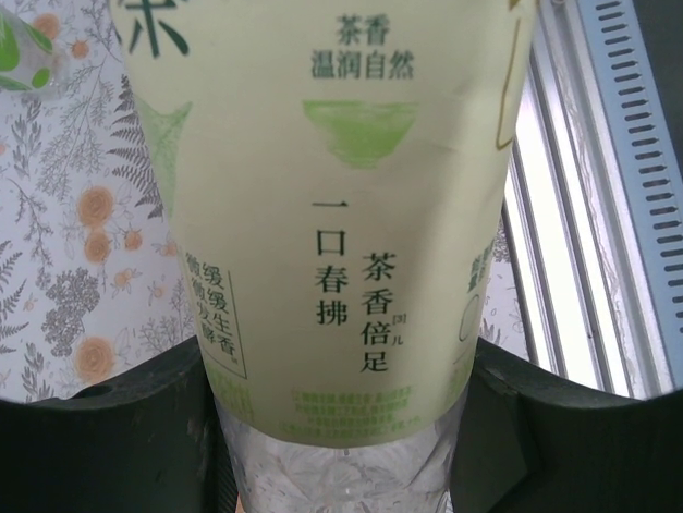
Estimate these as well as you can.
Depth-wise, of pixel (59, 325) and pixel (184, 492), the nearer is pixel (184, 492).
Depth-wise, of pixel (66, 355) and pixel (356, 316), the nearer is pixel (356, 316).
Depth-wise, of pixel (399, 265) and pixel (523, 284), the nearer is pixel (399, 265).
From the lens, pixel (516, 405) is about 7.3 centimetres away.
The estimated distance from pixel (399, 265) to pixel (516, 405) is 3.5 centimetres.
As the crow flies, pixel (59, 325) to pixel (184, 492) is 40.4 centimetres.
